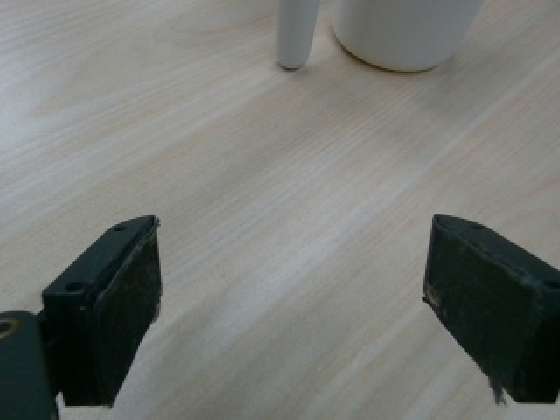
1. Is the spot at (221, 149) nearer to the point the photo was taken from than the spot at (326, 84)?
yes
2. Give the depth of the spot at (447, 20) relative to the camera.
approximately 17.9 cm
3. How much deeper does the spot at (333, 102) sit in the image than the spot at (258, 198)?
approximately 3.6 cm
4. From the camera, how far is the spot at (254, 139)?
approximately 16.8 cm
